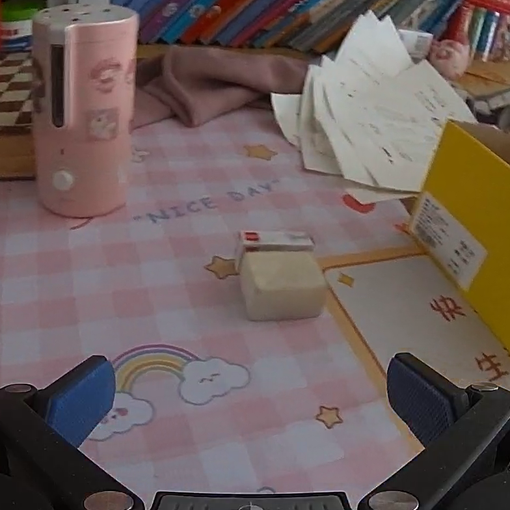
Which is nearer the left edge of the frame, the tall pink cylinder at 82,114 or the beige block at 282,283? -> the tall pink cylinder
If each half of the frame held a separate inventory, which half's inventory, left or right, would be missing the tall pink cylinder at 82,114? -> right
